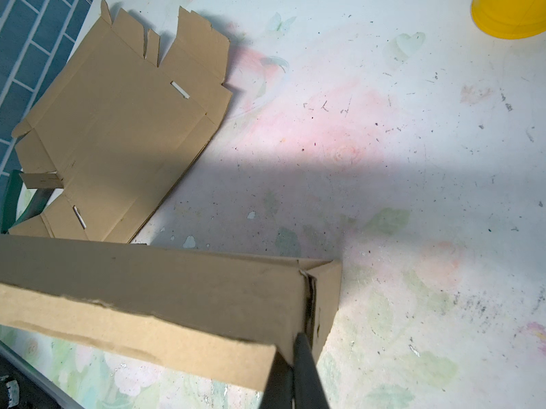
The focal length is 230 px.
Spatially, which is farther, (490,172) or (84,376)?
(84,376)

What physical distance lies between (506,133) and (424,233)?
0.131 metres

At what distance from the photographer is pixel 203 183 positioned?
0.355 m

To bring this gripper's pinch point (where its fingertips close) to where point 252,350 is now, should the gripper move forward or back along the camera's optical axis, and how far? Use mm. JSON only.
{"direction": "back", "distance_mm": 17}

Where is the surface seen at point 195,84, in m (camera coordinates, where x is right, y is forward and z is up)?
(-0.127, 0.406, 0.188)

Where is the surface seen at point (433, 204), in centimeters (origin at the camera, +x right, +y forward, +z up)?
(17.4, 23.7, 0.0)

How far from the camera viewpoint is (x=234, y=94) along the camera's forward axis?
14.76 inches

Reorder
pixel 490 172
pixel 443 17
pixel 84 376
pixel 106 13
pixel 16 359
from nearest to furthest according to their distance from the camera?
1. pixel 490 172
2. pixel 443 17
3. pixel 84 376
4. pixel 16 359
5. pixel 106 13

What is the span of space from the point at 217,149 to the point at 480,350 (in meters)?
0.380

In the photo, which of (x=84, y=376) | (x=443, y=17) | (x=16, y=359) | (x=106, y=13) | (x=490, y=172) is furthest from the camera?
(x=106, y=13)

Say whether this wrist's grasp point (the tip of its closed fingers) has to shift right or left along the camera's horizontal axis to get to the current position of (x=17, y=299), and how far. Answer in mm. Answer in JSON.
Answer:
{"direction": "left", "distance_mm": 133}

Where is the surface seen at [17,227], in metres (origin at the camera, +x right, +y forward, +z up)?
(-0.474, 0.467, -0.041)

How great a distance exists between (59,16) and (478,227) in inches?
36.40

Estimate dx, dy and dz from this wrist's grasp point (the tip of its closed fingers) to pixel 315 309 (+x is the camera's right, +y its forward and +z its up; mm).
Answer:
(13, 10, 10)

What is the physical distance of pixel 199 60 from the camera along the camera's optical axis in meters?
0.406

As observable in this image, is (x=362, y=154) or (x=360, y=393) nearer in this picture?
(x=360, y=393)

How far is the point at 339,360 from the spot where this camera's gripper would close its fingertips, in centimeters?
18.5

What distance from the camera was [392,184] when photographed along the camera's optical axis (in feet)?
0.843

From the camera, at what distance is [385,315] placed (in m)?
0.228

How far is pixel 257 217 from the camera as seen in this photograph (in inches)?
12.17

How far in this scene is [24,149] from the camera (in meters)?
0.526

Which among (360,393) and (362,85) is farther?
(362,85)

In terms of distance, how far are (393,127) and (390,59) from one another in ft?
0.299

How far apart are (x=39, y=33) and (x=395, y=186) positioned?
2.701 feet

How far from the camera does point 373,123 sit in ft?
0.928

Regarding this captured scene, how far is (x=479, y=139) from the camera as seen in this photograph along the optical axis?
0.236 meters

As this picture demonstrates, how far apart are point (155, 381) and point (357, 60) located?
482 mm
